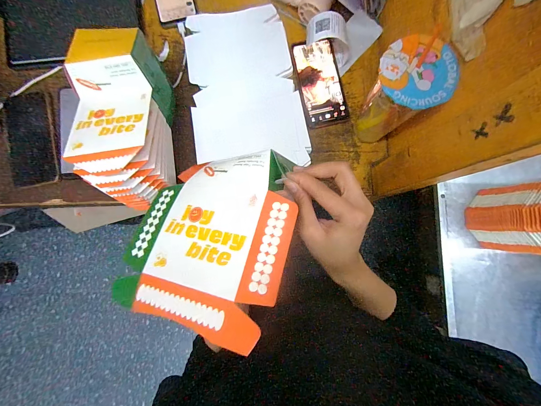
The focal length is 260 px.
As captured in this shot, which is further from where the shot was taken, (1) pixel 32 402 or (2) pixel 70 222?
(1) pixel 32 402

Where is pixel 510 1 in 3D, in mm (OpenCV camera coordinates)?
(217, -182, 231)

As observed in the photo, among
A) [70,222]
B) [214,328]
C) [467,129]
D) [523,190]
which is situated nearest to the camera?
[214,328]

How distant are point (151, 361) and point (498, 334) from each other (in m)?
1.33

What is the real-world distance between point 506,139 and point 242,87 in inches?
15.86

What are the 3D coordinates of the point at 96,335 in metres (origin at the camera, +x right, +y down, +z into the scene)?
(-0.847, 0.645, 1.242)

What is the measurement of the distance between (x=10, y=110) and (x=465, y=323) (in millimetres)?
926

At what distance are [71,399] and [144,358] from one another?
359mm

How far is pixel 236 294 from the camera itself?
0.22 meters

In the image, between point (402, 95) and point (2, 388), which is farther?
point (2, 388)

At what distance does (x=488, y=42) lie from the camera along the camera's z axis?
0.838 feet

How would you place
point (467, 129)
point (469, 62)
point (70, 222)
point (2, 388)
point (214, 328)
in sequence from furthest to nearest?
point (2, 388)
point (70, 222)
point (469, 62)
point (467, 129)
point (214, 328)

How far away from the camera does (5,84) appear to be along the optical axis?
0.51m

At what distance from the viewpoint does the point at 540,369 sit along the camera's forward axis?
0.44 meters

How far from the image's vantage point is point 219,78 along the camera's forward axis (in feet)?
1.56

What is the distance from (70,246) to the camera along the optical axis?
1257mm

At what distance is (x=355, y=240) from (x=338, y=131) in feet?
0.89

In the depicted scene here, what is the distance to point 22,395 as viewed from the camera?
1172 millimetres

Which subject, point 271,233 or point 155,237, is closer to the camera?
point 271,233

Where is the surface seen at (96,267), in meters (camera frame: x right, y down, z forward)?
(-0.864, 0.323, 1.269)

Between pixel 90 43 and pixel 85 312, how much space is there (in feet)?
4.44

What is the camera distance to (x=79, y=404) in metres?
1.17

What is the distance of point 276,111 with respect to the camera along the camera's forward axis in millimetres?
474
